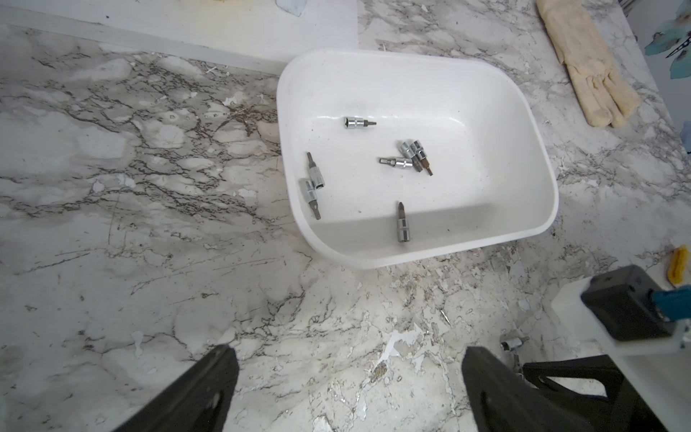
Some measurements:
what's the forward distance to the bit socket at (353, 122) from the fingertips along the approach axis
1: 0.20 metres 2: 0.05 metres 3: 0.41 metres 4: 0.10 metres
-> 1
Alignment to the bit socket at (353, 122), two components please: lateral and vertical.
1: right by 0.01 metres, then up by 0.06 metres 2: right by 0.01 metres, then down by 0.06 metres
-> 1
